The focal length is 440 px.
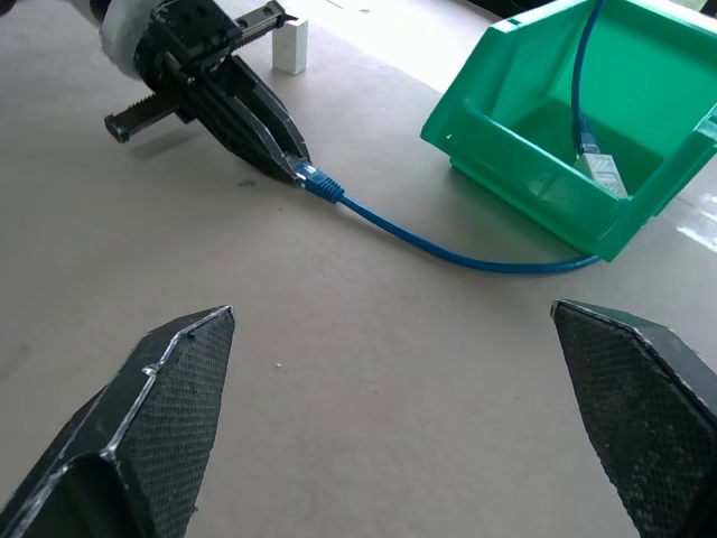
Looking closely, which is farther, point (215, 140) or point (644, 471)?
point (215, 140)

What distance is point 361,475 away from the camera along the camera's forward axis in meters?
0.160

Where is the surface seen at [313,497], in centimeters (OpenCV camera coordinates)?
(-1.3, 7.9, 15.3)

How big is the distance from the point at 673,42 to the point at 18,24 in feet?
1.460

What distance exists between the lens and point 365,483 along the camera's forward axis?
158 millimetres

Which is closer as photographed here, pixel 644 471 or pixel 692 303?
pixel 644 471

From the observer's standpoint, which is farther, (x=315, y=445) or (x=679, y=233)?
(x=679, y=233)

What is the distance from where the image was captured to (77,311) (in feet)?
0.608

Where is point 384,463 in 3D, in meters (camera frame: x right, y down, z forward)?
(0.012, 0.071, 0.163)

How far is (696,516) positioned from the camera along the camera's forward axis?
0.062 meters

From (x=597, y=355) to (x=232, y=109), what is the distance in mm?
214

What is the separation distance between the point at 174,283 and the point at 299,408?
0.082 metres

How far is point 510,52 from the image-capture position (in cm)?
25.4

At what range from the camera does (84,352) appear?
0.175 meters

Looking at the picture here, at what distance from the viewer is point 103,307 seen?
7.40 inches

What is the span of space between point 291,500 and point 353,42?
0.343m

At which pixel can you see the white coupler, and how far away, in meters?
(289, 46), 0.307 meters

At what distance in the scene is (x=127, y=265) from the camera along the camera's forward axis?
0.203m
